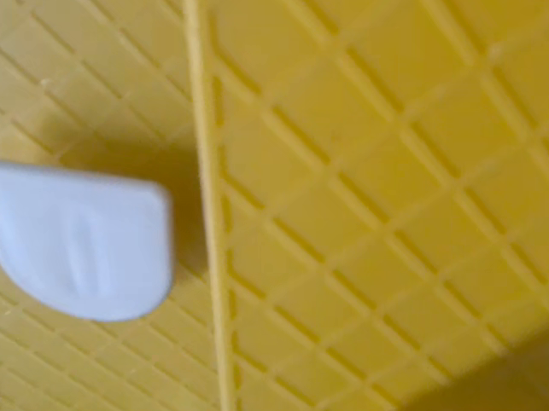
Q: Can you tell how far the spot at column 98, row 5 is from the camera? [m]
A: 0.106
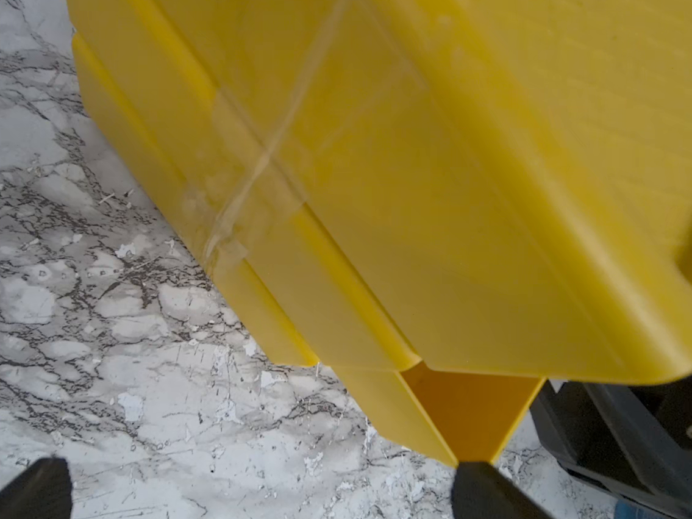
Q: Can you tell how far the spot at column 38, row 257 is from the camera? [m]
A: 0.213
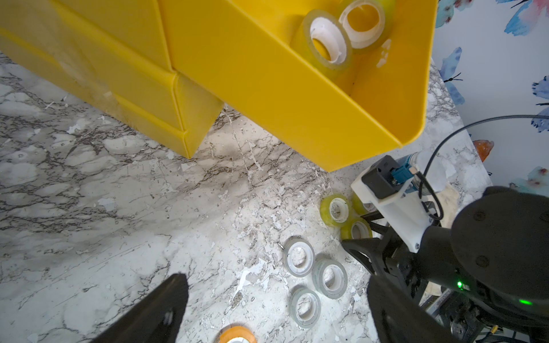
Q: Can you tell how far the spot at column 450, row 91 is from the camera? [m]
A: 0.558
